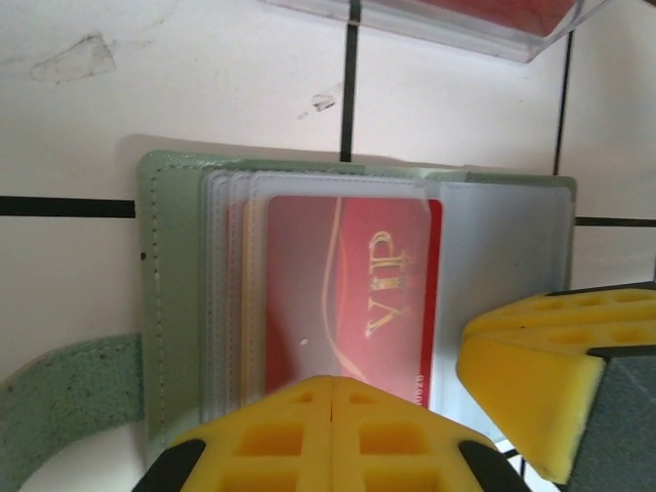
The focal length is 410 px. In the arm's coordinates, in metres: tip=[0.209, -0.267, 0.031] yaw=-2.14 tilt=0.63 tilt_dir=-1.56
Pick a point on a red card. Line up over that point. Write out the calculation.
Red card: at (352, 294)
Going straight down, the gripper lands at: (303, 373)
Error right in the picture ≈ 0.015 m
Error up in the picture ≈ 0.019 m
Picture right, in the arm's axes = (cos(yaw), sin(yaw)) = (cos(-2.14), sin(-2.14)) = (-0.539, -0.842)
Picture up, in the arm's axes = (-sin(yaw), cos(yaw)) = (0.842, -0.539)
Move = error right · picture right + error up · picture up = 0.015 · (-0.539, -0.842) + 0.019 · (0.842, -0.539) = (0.008, -0.023) m
Goal = tip + move = (0.209, -0.267) + (0.008, -0.023) = (0.217, -0.290) m
Length of the move = √(0.008² + (-0.023)²) = 0.024 m
Lined up before the move (within 0.02 m)? 0.024 ≥ 0.02, so no
